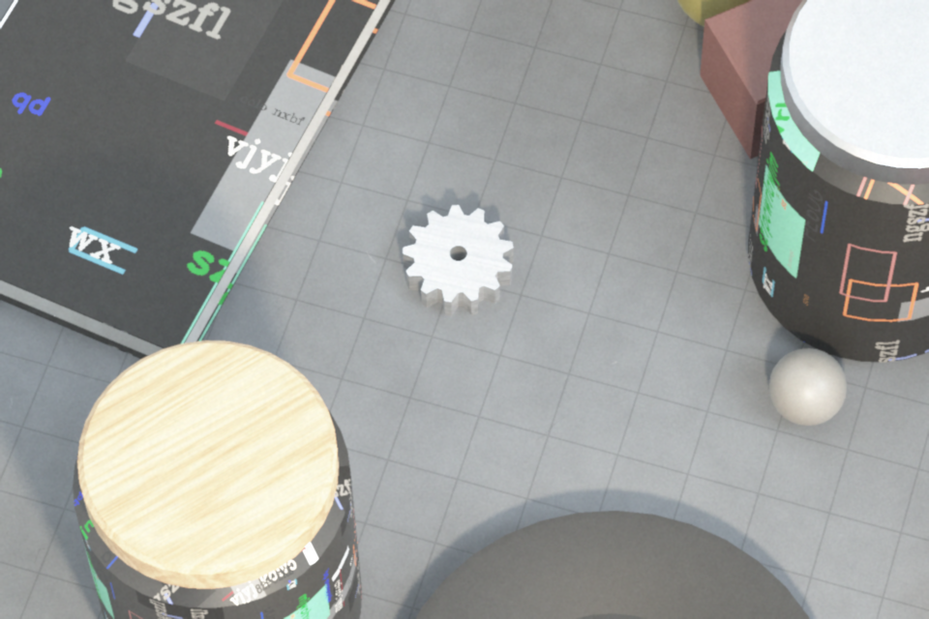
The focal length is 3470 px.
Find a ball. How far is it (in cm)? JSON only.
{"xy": [807, 387], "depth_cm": 121.0}
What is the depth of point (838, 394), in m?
1.215
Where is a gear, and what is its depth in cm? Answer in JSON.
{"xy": [452, 275], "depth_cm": 125.0}
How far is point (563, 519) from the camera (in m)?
1.198
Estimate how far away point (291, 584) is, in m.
1.097
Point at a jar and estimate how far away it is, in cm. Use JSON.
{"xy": [217, 491], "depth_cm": 108.8}
